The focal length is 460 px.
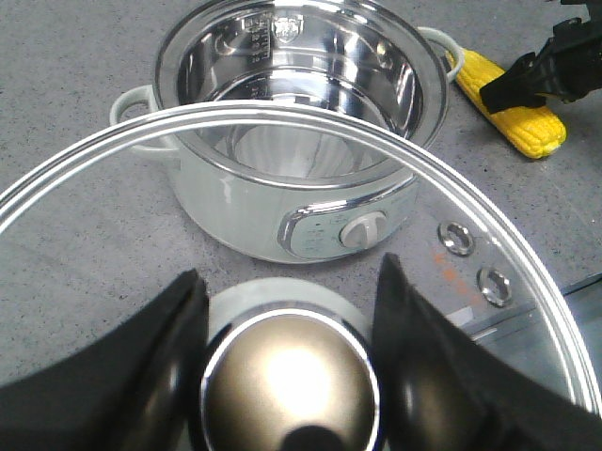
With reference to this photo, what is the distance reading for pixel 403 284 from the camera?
11.1 cm

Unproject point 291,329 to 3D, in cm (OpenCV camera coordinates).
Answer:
(-0.2, 2.8, 10.3)

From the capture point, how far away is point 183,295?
0.10m

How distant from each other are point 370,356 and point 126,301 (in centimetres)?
34.3

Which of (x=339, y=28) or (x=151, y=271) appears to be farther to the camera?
(x=339, y=28)

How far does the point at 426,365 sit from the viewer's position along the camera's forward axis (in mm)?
89

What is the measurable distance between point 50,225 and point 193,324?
0.39m

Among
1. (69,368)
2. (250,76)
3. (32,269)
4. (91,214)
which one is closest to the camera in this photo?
(69,368)

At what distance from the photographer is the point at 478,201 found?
17.3 centimetres

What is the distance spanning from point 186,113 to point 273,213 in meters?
0.18

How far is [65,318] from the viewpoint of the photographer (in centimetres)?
38.7

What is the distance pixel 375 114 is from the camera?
0.47 metres

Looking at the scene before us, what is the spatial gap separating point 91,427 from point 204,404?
39 millimetres

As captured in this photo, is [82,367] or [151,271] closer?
[82,367]

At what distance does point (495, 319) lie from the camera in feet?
1.36

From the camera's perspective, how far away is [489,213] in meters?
0.17

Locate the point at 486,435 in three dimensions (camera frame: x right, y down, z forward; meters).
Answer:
(0.027, 0.033, 0.067)

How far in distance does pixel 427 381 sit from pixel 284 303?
36 mm

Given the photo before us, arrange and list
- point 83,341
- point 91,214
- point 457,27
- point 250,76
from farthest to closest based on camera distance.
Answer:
1. point 457,27
2. point 250,76
3. point 91,214
4. point 83,341

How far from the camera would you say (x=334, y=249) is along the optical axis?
1.211ft

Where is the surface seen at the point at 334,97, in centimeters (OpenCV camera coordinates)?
(3.4, -11.3, 48.7)

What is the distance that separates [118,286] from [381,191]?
243mm

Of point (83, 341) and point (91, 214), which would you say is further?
point (91, 214)
